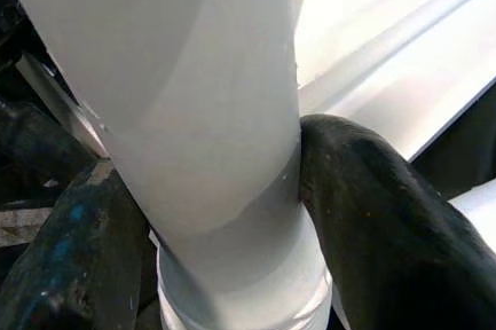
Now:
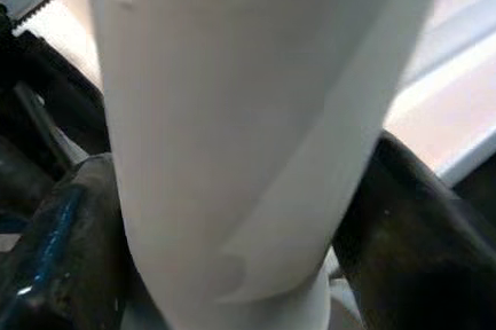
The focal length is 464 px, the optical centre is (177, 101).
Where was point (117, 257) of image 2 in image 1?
on the gripper
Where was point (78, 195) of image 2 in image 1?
on the gripper
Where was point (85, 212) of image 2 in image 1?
on the gripper
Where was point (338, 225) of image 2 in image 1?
on the gripper
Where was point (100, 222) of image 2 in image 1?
on the gripper
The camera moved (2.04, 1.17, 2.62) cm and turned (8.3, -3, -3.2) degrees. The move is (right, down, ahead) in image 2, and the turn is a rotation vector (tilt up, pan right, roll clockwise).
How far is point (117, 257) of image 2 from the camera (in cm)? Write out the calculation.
Match in image 1: it moves with the camera, so can't triangulate
Depth by eye ≈ 6.8 cm
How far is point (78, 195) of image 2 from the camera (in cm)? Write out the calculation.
Match in image 1: it moves with the camera, so can't triangulate
Depth by eye ≈ 6.7 cm
